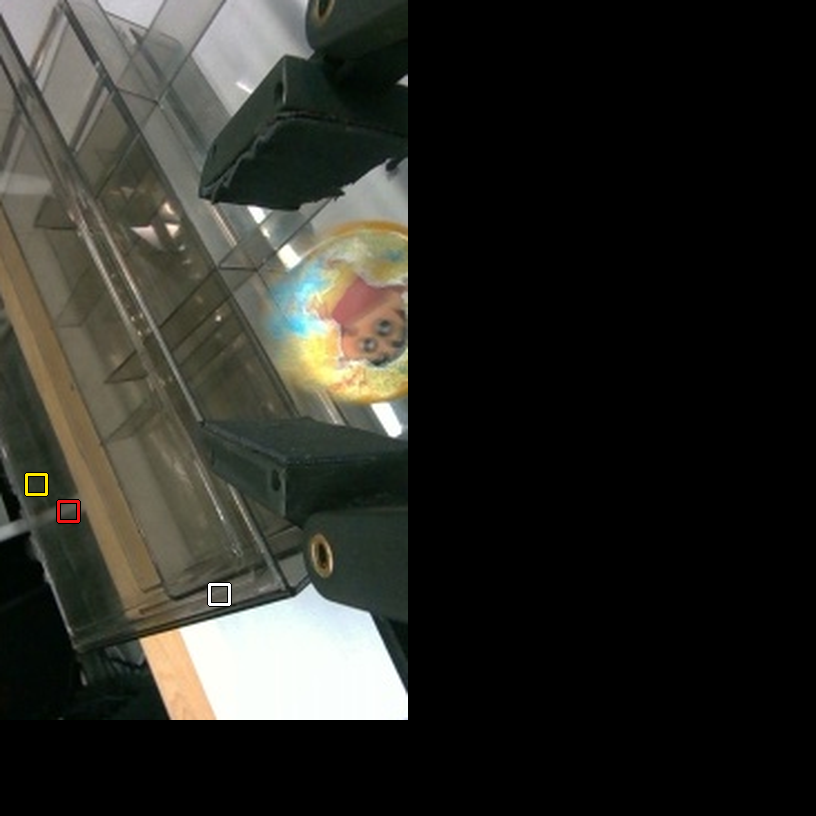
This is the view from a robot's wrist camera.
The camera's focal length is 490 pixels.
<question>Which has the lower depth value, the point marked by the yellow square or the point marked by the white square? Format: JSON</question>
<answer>{"value": "point marked by the white square"}</answer>
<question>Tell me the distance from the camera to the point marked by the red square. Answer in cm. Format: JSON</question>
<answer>{"value_cm": 21.3}</answer>
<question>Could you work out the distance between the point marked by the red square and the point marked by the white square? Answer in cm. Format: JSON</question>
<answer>{"value_cm": 10.6}</answer>
